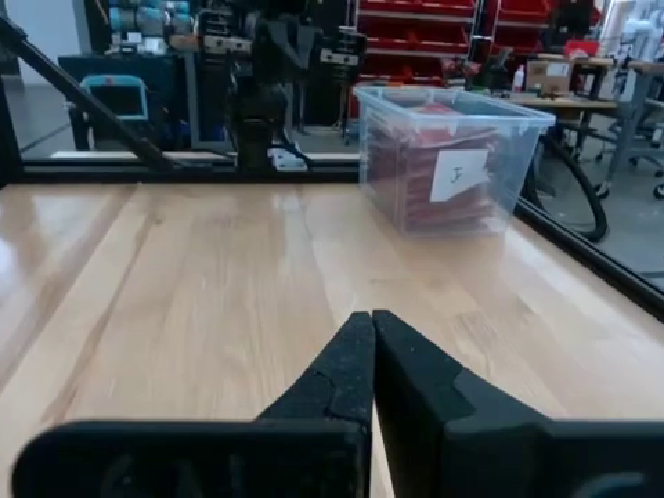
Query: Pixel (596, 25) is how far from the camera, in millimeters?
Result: 4014 millimeters
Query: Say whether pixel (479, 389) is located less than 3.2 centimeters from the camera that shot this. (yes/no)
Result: no
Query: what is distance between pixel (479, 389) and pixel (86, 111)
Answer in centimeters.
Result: 69.1 centimeters
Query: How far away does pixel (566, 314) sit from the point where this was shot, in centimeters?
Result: 41.3 centimeters
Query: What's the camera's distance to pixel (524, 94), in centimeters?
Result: 330.5 centimeters
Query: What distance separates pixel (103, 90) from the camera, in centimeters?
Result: 235.0 centimeters
